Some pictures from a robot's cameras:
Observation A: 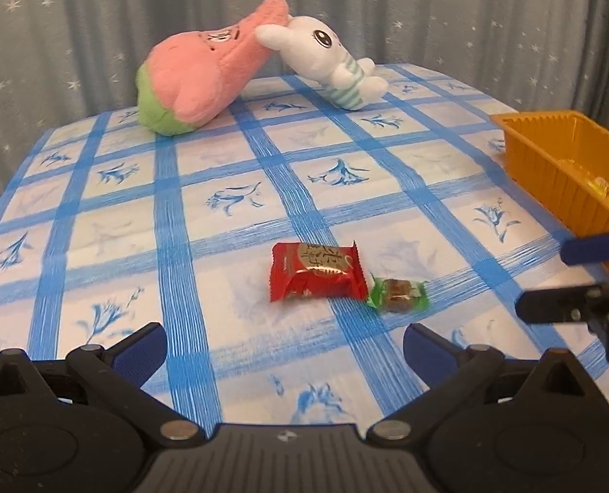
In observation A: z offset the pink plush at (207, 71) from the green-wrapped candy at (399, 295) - 150 millimetres
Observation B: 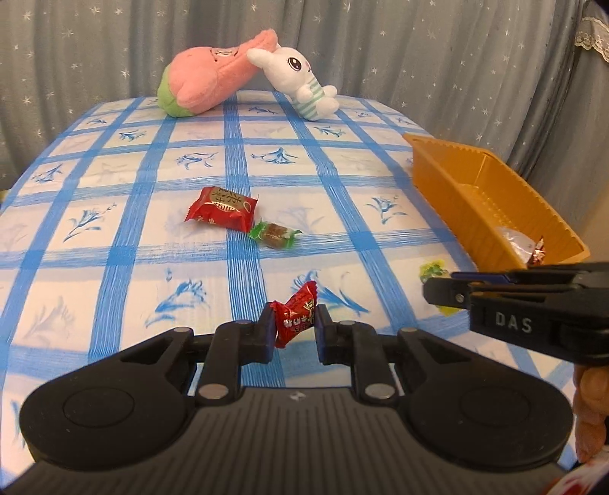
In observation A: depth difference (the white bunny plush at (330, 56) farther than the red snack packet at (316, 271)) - 180 millimetres
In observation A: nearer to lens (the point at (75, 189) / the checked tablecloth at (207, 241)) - the checked tablecloth at (207, 241)
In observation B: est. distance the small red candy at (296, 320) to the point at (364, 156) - 350 millimetres
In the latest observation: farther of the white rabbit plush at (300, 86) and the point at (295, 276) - the white rabbit plush at (300, 86)
